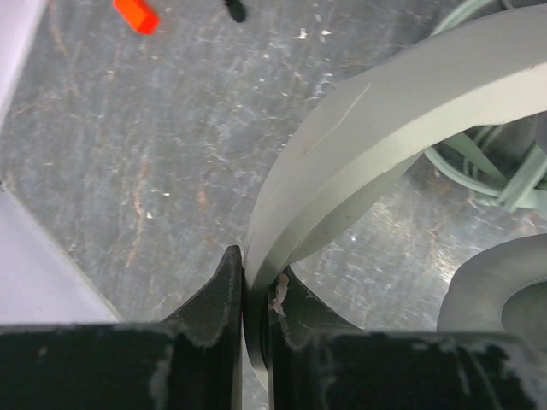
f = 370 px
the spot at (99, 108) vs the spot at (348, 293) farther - the spot at (99, 108)
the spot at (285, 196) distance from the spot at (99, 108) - 51.4 cm
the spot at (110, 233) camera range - 56.2 cm
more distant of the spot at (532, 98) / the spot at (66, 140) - the spot at (66, 140)
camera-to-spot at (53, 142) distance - 57.1 cm
